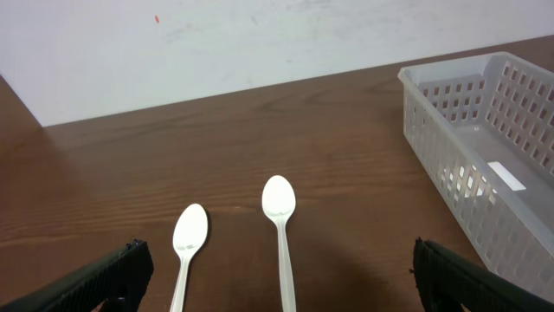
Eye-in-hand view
Q: From where this photo was taken, how far away is point (459, 88), in centimeters?
A: 34.6 cm.
Q: How far would I have to move to get from point (17, 217) to point (290, 156) in a straight line, in centimeters?
A: 38.6 cm.
Q: Estimate the distance from the camera to point (41, 219). (Unit: centimeters)
A: 37.2 cm.
Q: Now find how far point (292, 223) is from point (34, 23). (Unit: centimeters)
A: 57.8 cm.
Q: Depth estimate for point (17, 217), please. (Unit: centimeters)
A: 38.4 cm.
Q: Which sits in front relative to the camera, point (423, 296) or point (292, 223)?
A: Point (423, 296).
